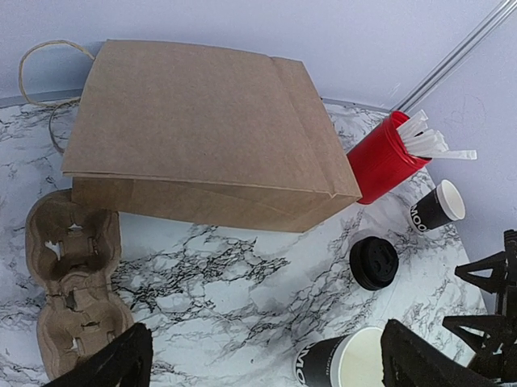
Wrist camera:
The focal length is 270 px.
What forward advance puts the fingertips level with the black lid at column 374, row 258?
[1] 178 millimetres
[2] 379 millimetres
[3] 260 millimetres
3

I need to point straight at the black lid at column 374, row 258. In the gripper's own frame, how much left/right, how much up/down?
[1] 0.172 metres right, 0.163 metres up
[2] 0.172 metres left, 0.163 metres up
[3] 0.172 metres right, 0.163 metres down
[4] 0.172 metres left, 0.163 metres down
3

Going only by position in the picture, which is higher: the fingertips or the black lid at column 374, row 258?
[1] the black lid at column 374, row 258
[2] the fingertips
1

